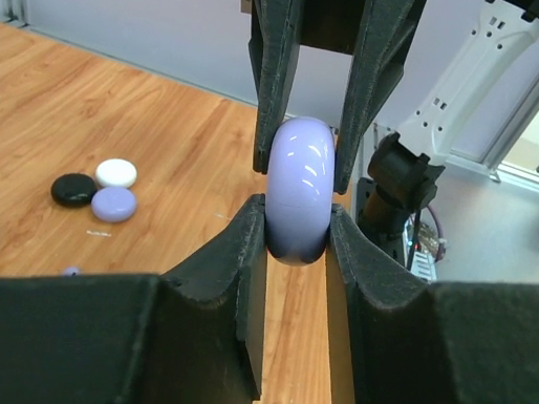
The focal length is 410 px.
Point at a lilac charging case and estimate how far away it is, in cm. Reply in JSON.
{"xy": [300, 173], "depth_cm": 11.8}
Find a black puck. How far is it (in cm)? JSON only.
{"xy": [72, 190], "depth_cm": 47.4}
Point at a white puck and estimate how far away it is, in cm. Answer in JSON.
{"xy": [114, 171], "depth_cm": 51.6}
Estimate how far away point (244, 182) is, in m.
0.603
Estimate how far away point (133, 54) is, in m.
0.854
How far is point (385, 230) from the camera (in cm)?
57.3
